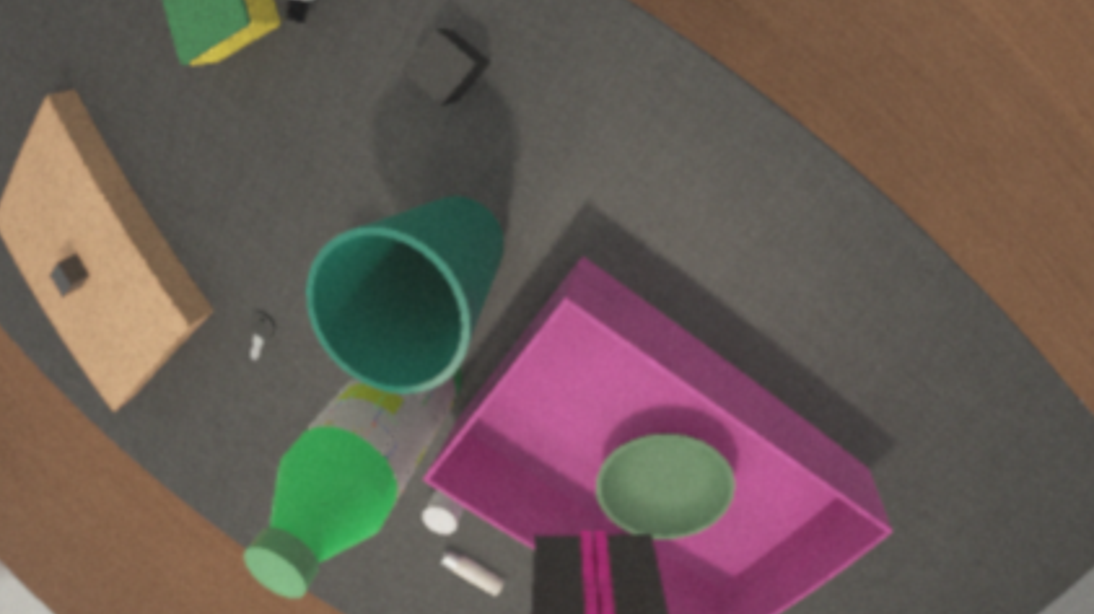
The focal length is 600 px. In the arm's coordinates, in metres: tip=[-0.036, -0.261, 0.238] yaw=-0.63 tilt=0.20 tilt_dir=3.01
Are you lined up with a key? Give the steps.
Key: pixel (260, 330)
Spot straight below the gripper: (637, 256)
Gap right in the image ≈ -0.251 m
Gap up in the image ≈ -0.069 m
Image right, in the arm's axes = (cos(yaw), sin(yaw)) = (cos(-0.63), sin(-0.63)) = (0.808, -0.589)
Image up, in the arm's axes = (-sin(yaw), cos(yaw)) = (0.589, 0.808)
Move = gap right × image right + gap up × image up = -0.251 × (0.808, -0.589) + (-0.069) × (0.589, 0.808) = (-0.243, 0.092) m
Target = tip + move = (-0.036, -0.261) + (-0.243, 0.092) = (-0.279, -0.169) m
Length of the move = √((-0.243)² + 0.092²) = 0.260 m
Lined up (within 0.02 m)? 0.260 ≥ 0.02, so no
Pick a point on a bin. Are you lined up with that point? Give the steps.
Bin: pixel (620, 400)
Spot straight below the gripper: (637, 256)
Gap right in the image ≈ -0.003 m
Gap up in the image ≈ -0.089 m
Image right, in the arm's axes = (cos(yaw), sin(yaw)) = (cos(-0.63), sin(-0.63)) = (0.808, -0.589)
Image up, in the arm's axes = (-sin(yaw), cos(yaw)) = (0.589, 0.808)
Move = gap right × image right + gap up × image up = -0.003 × (0.808, -0.589) + (-0.089) × (0.589, 0.808) = (-0.055, -0.070) m
Target = tip + move = (-0.036, -0.261) + (-0.055, -0.070) = (-0.091, -0.331) m
Length of the move = √((-0.055)² + (-0.070)²) = 0.089 m
Lined up (within 0.02 m)? 0.089 ≥ 0.02, so no
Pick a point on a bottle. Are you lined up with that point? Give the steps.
Bottle: pixel (346, 477)
Spot straight below the gripper: (637, 256)
Gap right in the image ≈ -0.114 m
Gap up in the image ≈ -0.066 m
Image right, in the arm's axes = (cos(yaw), sin(yaw)) = (cos(-0.63), sin(-0.63)) = (0.808, -0.589)
Image up, in the arm's axes = (-sin(yaw), cos(yaw)) = (0.589, 0.808)
Move = gap right × image right + gap up × image up = -0.114 × (0.808, -0.589) + (-0.066) × (0.589, 0.808) = (-0.131, 0.014) m
Target = tip + move = (-0.036, -0.261) + (-0.131, 0.014) = (-0.167, -0.247) m
Length of the move = √((-0.131)² + 0.014²) = 0.132 m
Lined up (within 0.02 m)? 0.132 ≥ 0.02, so no
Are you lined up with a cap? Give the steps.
Cap: pixel (442, 514)
Spot straight below the gripper: (637, 256)
Gap right in the image ≈ -0.117 m
Gap up in the image ≈ -0.187 m
Image right, in the arm's axes = (cos(yaw), sin(yaw)) = (cos(-0.63), sin(-0.63)) = (0.808, -0.589)
Image up, in the arm's axes = (-sin(yaw), cos(yaw)) = (0.589, 0.808)
Move = gap right × image right + gap up × image up = -0.117 × (0.808, -0.589) + (-0.187) × (0.589, 0.808) = (-0.205, -0.082) m
Target = tip + move = (-0.036, -0.261) + (-0.205, -0.082) = (-0.241, -0.343) m
Length of the move = √((-0.205)² + (-0.082)²) = 0.221 m
Lined up (within 0.02 m)? 0.221 ≥ 0.02, so no
